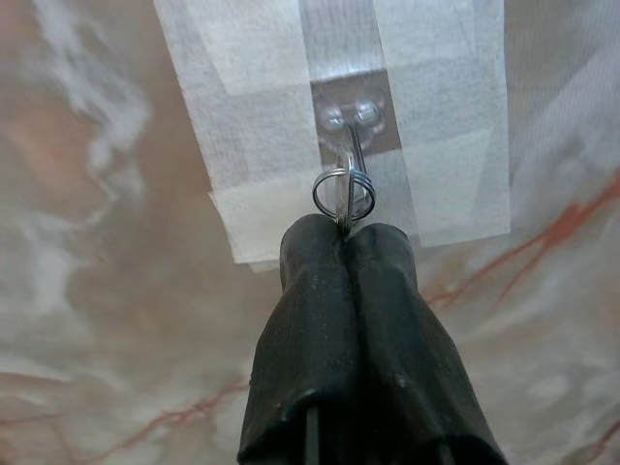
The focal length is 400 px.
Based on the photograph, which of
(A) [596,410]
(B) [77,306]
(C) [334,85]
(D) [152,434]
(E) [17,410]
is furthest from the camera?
(A) [596,410]

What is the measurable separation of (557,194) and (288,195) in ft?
0.309

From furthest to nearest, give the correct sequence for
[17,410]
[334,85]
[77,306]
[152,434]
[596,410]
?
[596,410]
[152,434]
[17,410]
[77,306]
[334,85]

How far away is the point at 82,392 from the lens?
0.155 m

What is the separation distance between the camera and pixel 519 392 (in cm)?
20.4

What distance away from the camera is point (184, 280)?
5.25 inches

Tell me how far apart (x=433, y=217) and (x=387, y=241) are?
0.131 feet

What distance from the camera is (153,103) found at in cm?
10.1

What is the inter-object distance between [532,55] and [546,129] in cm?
2.4

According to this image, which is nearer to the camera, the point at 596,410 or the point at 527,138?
the point at 527,138

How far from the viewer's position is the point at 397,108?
0.360 ft

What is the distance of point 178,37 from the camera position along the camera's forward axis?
0.094 m

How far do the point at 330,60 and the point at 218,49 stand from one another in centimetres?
2.8

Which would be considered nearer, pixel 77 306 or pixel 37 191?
pixel 37 191

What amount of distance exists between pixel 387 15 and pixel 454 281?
9.8 cm

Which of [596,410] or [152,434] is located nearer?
[152,434]

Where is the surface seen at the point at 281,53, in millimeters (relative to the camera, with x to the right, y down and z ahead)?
(-8, -45, 98)

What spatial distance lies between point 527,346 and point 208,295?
14.8 cm

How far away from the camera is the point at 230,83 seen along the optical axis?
3.97 inches

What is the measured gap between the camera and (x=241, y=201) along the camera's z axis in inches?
4.68

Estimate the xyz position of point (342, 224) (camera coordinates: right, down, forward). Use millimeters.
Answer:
(9, -3, 114)

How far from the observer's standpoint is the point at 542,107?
0.381ft

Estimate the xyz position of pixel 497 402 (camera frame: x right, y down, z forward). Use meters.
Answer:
(0.099, 0.089, 0.207)
